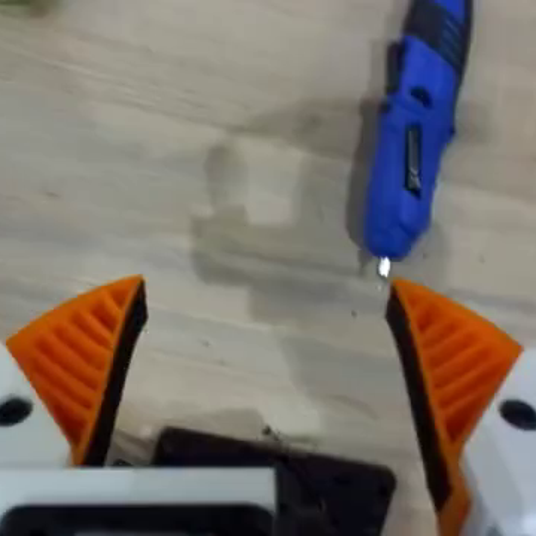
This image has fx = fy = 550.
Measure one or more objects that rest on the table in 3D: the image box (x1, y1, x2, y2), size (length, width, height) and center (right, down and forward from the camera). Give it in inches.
- black plastic part: [386, 42, 405, 95], [1.4, 0.3, 0.9], [3.5, -5.6, 15.2] in

